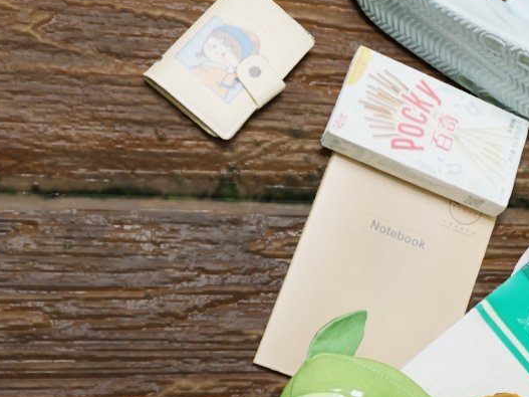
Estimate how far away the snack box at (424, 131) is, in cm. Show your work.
Edges: (339, 93), (518, 168)
Actual size ~ 15.7 cm
Size in the image = sqrt((518 - 339)**2 + (168 - 93)**2) = 194 px
Focal length ~ 920 px
Distance = focal length * actual size / size in the image = 920 * 15.7 / 194 = 74.5 cm
